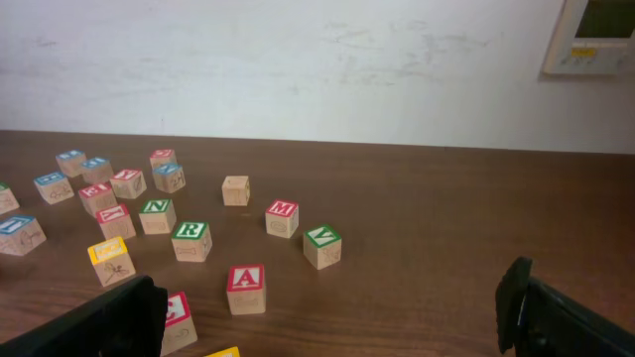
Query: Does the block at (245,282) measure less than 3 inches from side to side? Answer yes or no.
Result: yes
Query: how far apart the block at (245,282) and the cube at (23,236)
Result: 10.5 inches
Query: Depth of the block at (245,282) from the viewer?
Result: 11.0 inches
